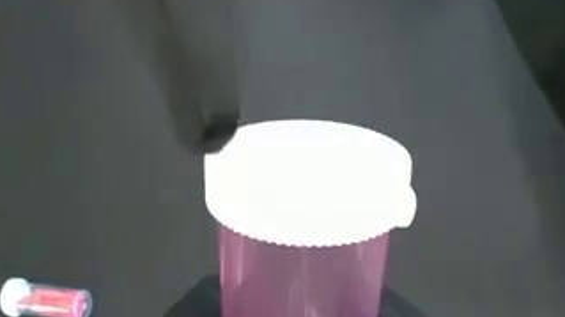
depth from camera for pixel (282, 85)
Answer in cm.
I'd estimate 46.0 cm.
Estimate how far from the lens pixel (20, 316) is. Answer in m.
It's roughly 0.419 m from the lens.
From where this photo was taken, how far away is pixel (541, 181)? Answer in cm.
Pixel (541, 181) sits about 37.7 cm away.
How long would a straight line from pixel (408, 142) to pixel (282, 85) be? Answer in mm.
I get 111 mm.
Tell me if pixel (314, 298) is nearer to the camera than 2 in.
no
